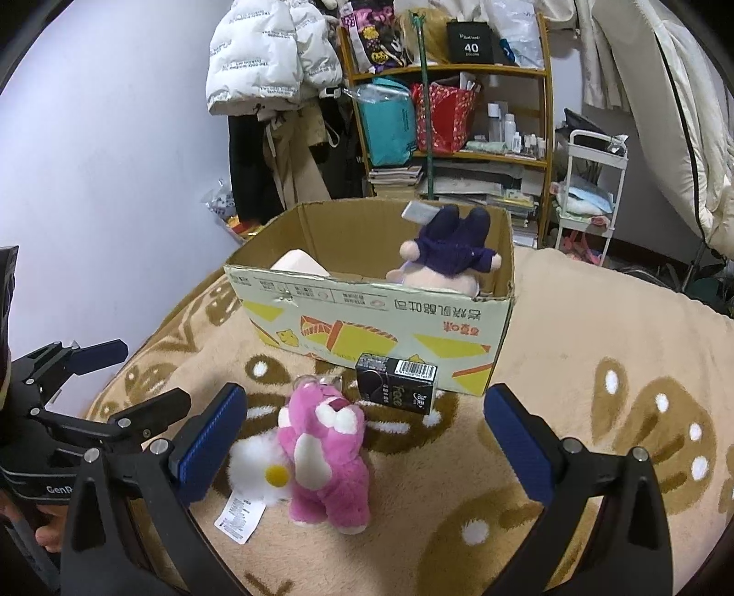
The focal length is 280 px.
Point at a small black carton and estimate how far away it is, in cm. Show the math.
Location: (397, 383)
Endpoints: (356, 376), (434, 391)
Span in pixels = sqrt((434 - 356)^2 + (391 - 376)^2) = 79 px
Physical span ≈ 6.3 cm
Depth = focal length * physical span / span in pixels = 280 * 6.3 / 79 = 22.3 cm
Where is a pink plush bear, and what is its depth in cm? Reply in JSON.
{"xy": [328, 452], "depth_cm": 17.0}
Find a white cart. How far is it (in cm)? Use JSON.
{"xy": [592, 183], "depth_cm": 68.5}
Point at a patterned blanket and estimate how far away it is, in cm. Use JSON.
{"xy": [573, 348], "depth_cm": 23.7}
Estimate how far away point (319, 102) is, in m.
0.880
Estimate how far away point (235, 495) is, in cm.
19.0
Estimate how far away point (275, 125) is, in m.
0.832
